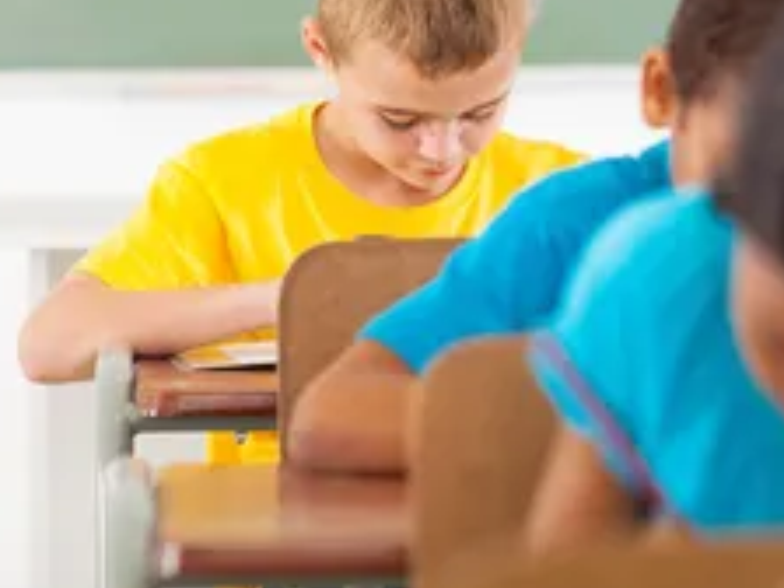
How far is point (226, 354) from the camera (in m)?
3.116
